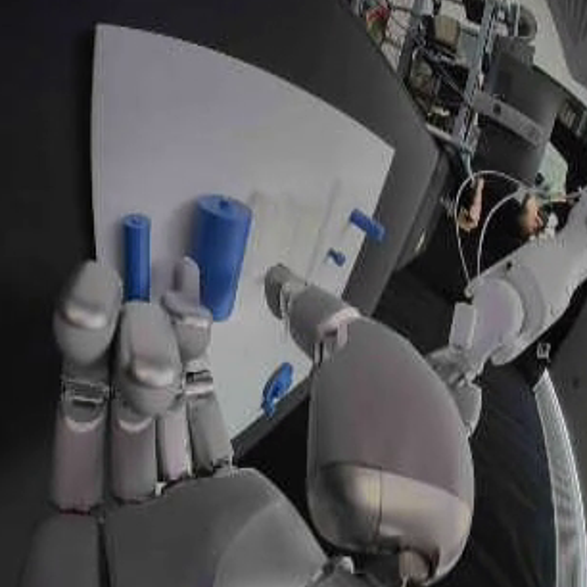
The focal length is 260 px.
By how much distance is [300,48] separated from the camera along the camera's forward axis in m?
0.153

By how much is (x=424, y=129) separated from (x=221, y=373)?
498 mm

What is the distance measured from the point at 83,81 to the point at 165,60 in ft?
0.128

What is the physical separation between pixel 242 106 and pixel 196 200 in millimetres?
54

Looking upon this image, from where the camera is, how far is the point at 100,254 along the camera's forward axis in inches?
4.24

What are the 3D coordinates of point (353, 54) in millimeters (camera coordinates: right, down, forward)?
(61, -169, 197)

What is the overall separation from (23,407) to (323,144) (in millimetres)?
280

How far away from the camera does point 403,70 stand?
3.335 feet

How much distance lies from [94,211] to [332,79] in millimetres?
194

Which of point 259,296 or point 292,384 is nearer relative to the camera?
point 259,296

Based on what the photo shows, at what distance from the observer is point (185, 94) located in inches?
4.33

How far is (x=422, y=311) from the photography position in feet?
7.888

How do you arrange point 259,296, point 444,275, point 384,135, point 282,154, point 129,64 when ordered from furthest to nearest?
1. point 444,275
2. point 384,135
3. point 259,296
4. point 282,154
5. point 129,64

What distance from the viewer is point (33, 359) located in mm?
94

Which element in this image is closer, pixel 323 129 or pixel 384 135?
pixel 323 129

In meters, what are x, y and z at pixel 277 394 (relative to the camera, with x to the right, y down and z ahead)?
(-0.023, 0.122, 0.380)

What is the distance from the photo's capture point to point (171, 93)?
0.341ft

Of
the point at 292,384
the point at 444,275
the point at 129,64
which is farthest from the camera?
the point at 444,275

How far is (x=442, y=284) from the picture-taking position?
2736mm

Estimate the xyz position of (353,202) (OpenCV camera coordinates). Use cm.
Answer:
(7.6, -9.0, 31.4)

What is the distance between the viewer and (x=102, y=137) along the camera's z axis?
0.086 metres

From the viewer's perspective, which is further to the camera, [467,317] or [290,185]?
[467,317]
